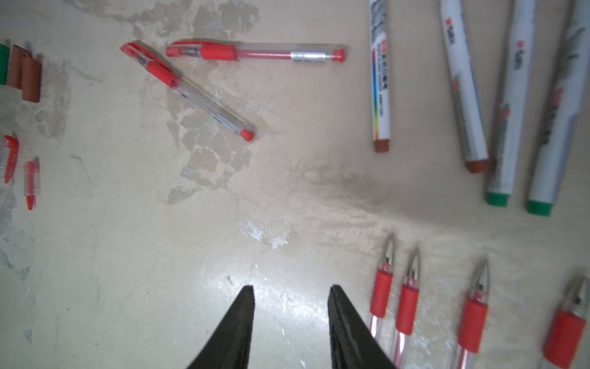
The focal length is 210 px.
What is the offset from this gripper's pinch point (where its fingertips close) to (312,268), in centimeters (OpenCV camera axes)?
(1.6, 1.2, 6.9)

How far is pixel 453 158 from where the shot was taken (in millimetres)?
138

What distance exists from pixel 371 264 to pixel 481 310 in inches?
2.61

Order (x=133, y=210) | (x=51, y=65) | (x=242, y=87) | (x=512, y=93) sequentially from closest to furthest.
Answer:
1. (x=512, y=93)
2. (x=242, y=87)
3. (x=133, y=210)
4. (x=51, y=65)

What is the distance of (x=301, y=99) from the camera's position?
0.161 m

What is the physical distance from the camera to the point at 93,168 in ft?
0.710

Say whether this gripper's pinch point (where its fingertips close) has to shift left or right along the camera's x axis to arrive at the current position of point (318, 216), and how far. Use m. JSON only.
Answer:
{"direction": "right", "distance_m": 0.021}

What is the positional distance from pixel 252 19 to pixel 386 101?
0.405ft

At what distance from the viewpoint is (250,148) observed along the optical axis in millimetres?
173

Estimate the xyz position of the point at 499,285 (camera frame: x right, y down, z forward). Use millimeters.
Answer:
(135, 62, 134)

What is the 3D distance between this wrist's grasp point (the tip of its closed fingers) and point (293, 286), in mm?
78

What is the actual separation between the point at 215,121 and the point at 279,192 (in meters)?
0.081

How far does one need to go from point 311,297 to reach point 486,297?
0.376ft

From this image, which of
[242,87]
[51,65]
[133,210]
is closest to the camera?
[242,87]

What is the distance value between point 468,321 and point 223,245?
0.183 m

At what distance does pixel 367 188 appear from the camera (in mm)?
151

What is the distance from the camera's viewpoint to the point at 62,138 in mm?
226

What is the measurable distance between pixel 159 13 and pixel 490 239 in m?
0.313

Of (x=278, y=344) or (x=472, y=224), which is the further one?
(x=278, y=344)

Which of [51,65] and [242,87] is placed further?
[51,65]

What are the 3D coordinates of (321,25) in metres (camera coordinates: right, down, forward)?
(0.022, -0.110, 0.155)

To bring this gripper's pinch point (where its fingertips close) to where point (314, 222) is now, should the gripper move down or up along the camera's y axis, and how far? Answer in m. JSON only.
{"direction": "up", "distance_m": 0.022}

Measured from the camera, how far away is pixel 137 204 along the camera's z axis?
204mm

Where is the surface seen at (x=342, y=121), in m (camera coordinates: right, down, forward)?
(0.038, -0.042, 0.154)

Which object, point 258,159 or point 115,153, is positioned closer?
point 258,159

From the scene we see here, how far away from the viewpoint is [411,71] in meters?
0.142

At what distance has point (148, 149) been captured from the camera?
0.650 ft
